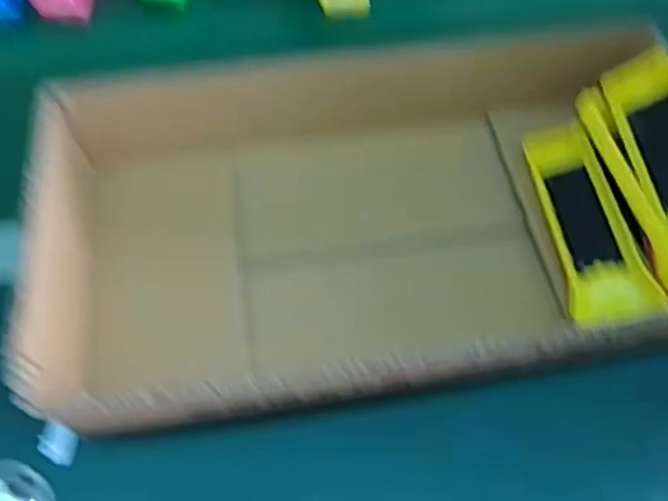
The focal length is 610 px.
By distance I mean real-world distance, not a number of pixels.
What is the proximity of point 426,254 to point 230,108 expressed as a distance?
178 millimetres

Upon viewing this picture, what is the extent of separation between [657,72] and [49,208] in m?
0.392

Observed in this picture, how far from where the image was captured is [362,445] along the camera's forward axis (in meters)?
0.430

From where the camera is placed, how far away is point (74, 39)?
577 mm

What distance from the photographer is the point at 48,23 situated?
568mm

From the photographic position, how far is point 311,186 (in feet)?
1.520

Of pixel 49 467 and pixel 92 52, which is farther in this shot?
pixel 92 52

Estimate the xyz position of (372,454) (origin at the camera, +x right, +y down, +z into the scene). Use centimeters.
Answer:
(2.8, 14.6, 42.8)

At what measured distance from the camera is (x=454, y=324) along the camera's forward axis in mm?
427

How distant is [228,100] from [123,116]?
75 millimetres

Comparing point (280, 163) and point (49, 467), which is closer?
point (49, 467)

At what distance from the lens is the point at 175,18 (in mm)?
587

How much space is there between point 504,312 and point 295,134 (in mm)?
199

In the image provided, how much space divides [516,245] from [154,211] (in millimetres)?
249

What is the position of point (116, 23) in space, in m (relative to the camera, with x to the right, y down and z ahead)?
(-0.203, -0.210, 0.578)

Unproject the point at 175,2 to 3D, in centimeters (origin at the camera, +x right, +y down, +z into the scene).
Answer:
(-14.8, -22.9, 58.0)

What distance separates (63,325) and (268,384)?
124mm

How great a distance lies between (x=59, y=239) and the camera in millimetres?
356

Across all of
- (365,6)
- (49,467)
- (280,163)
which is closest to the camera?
(49,467)

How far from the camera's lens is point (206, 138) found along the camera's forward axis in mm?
451

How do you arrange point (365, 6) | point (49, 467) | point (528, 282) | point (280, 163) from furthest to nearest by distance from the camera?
point (365, 6), point (280, 163), point (528, 282), point (49, 467)

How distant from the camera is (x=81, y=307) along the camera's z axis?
37.1 centimetres

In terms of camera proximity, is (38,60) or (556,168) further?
(38,60)
